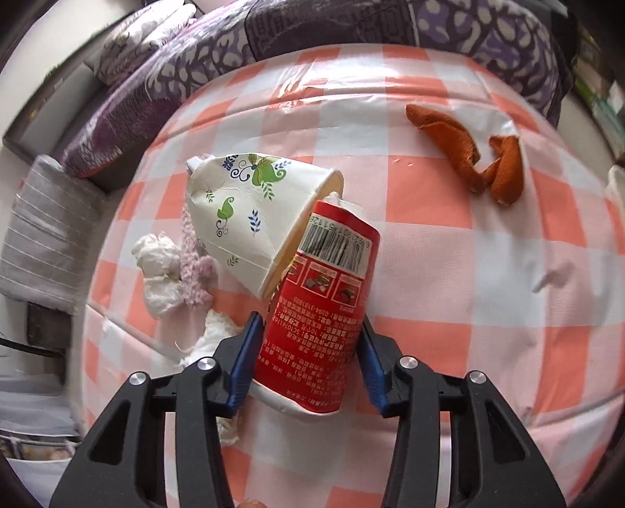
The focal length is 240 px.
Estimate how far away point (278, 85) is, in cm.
21.6
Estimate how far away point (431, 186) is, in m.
0.14
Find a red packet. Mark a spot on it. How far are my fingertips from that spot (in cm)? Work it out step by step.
Where the fingertips would meet: pixel (307, 321), depth ≈ 13.1 cm
Red packet: pixel (313, 327), depth ≈ 8.8 cm
Ahead = object depth - fingertip depth = 8.8 - 13.1 = -4.3 cm
Right of the fingertips ≈ 0.2 cm
Down from the fingertips ≈ -0.9 cm
Straight-line distance = √(ahead² + right² + down²) = √((-4.3)² + 0.2² + (-0.9)²) = 4.4 cm
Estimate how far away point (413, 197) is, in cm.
13.8
